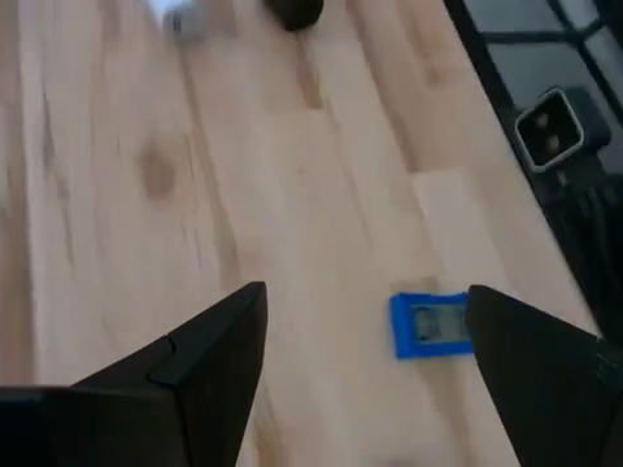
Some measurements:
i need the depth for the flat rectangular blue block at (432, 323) 22.5 cm
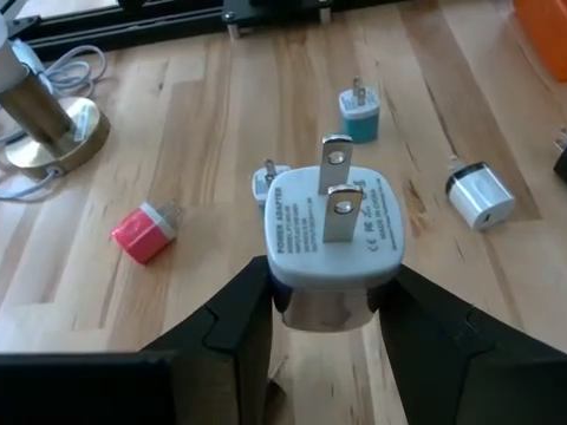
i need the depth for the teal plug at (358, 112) 30.1 cm
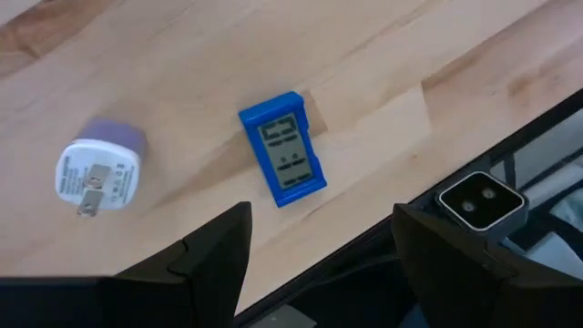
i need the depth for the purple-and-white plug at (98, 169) 11.9 cm
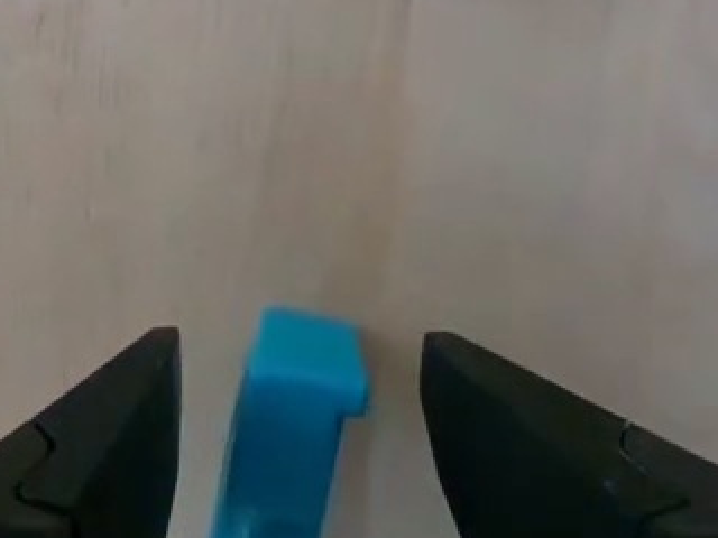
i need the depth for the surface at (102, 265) 12.1 cm
